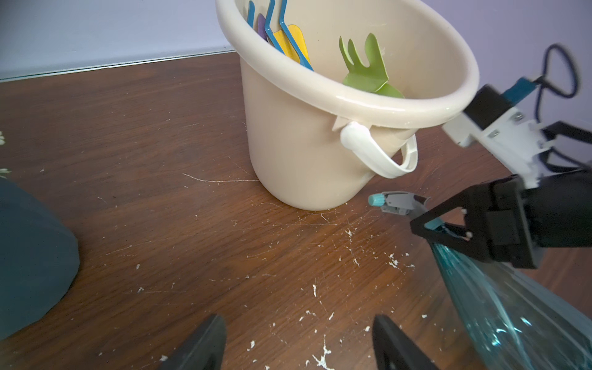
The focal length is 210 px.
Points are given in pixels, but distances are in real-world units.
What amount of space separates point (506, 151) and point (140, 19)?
0.543m

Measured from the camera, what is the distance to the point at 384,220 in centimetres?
30.9

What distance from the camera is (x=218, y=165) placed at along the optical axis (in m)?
0.294

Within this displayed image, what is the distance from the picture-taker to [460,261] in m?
0.228

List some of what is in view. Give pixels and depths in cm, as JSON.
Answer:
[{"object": "bucket", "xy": [288, 144], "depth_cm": 17.8}]

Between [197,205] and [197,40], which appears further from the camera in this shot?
[197,40]

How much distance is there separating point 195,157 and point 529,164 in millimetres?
366

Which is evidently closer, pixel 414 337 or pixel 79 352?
pixel 79 352

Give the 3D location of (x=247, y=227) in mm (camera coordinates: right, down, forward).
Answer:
(-62, 34, 263)

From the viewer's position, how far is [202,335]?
0.254 ft

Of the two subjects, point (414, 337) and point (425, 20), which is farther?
point (414, 337)

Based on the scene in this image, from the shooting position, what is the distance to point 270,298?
0.761 ft

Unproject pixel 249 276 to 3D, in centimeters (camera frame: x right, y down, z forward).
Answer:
(-5.2, 8.3, 23.8)

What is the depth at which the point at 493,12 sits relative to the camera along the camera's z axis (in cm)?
42.5

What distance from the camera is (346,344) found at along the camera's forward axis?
22.7cm

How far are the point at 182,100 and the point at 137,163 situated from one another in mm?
126

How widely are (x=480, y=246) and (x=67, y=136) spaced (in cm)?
48.8

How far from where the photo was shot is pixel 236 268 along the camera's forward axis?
238mm
